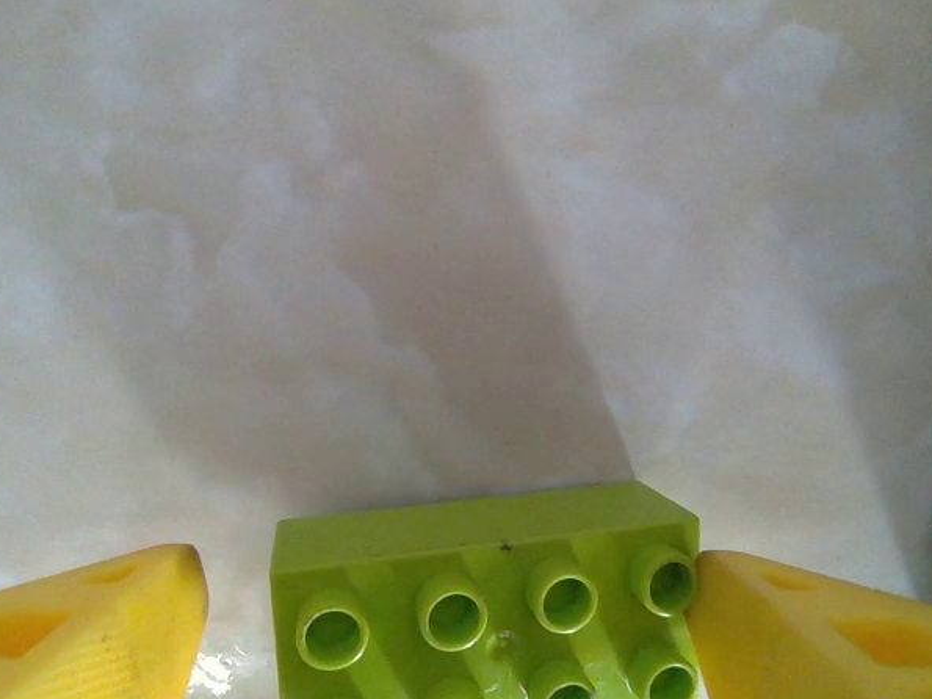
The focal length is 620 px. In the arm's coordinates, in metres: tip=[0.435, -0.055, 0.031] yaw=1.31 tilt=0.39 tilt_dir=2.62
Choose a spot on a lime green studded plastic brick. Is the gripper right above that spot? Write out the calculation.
Lime green studded plastic brick: at (458, 612)
Going straight down, the gripper lands at: (447, 579)
Error right in the image ≈ 0.000 m
Error up in the image ≈ -0.001 m
Image right, in the arm's axes = (cos(yaw), sin(yaw)) = (cos(1.31), sin(1.31)) = (0.258, 0.966)
Image up, in the arm's axes = (-sin(yaw), cos(yaw)) = (-0.966, 0.258)
Move = error right * image right + error up * image up = 0.000 * (0.258, 0.966) + (-0.001) * (-0.966, 0.258) = (0.001, 0.000) m
Target = tip + move = (0.435, -0.055) + (0.001, 0.000) = (0.436, -0.055) m
Distance to move = sqrt(0.001^2 + 0.000^2) = 0.001 m
Lined up (within 0.02 m)? 0.001 < 0.02, so yes
